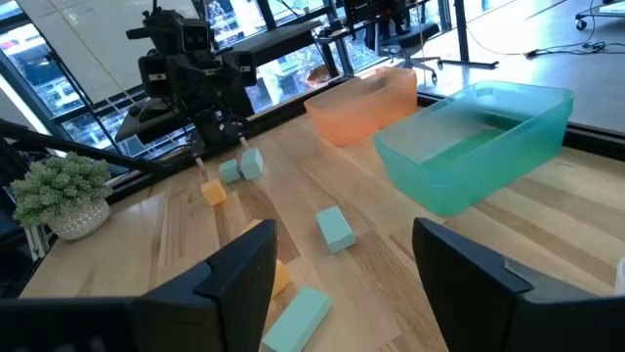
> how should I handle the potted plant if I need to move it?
Hold it by the pot, not the leaves, and keep it upright.
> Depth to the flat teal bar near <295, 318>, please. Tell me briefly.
Roughly 273 millimeters from the viewpoint.
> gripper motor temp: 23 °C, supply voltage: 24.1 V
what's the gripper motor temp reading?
23 °C
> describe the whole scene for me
A wrist or hand-held gripper camera looks across a wooden tabletop scattered with teal and orange blocks. An orange bin and a teal bin sit toward the far side, with a potted plant on the left and a black robot arm at the back. Behind the table there are large windows and a pale floor.
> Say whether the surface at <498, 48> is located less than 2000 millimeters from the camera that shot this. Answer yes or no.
No.
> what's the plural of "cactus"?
Cacti or cactuses
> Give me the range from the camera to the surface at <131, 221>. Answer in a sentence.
I'd say 582 millimeters.
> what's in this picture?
A wooden table with teal and orange blocks, two translucent bins, a potted plant and a black robot arm, seen between dark gripper fingers.
